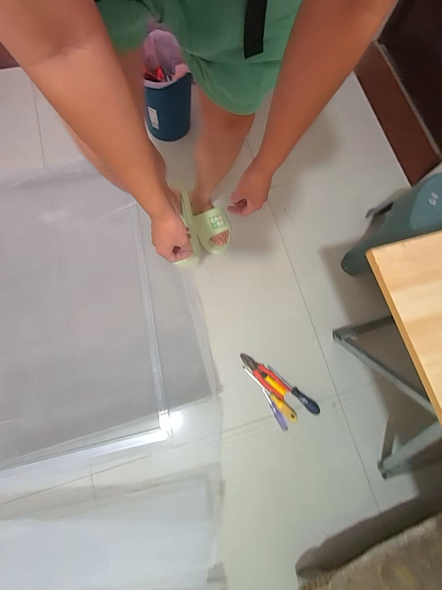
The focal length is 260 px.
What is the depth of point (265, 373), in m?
0.840
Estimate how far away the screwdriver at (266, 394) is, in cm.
84.1
